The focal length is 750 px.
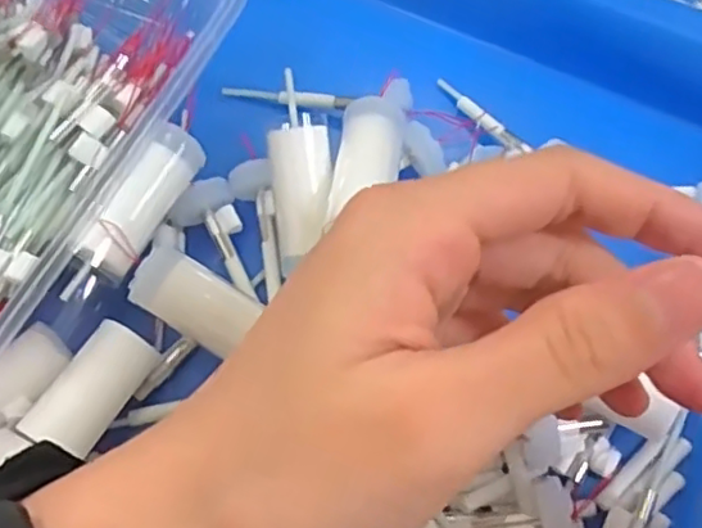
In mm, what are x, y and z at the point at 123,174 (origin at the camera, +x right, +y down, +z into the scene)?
(-68, -27, 226)

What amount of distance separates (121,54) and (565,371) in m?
0.187

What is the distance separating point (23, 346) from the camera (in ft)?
0.757

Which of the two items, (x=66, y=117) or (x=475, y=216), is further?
(x=66, y=117)

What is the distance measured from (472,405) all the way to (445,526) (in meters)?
0.096

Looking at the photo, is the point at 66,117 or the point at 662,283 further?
the point at 66,117

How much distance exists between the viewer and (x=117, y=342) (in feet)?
0.742

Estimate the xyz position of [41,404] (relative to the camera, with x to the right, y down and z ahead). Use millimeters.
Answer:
(-89, 40, 218)

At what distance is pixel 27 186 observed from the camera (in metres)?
0.218

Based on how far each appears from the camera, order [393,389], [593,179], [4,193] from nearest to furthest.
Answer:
[393,389], [593,179], [4,193]

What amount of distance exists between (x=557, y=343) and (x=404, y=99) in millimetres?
155

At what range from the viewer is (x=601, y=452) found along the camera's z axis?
0.222 metres

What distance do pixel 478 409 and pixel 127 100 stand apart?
15.5 centimetres

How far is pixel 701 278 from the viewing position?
0.127 meters

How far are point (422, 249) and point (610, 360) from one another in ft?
0.127

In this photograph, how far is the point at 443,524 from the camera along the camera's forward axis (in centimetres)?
20.9

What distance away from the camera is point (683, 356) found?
0.523ft

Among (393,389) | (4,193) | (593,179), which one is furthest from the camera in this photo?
(4,193)

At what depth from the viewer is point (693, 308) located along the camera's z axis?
0.420 ft

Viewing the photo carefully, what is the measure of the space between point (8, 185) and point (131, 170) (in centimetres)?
3.4

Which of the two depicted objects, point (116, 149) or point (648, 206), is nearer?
point (648, 206)

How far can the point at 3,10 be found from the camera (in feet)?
0.792

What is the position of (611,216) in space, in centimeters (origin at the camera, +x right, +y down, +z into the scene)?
(5.5, -1.0, 15.6)
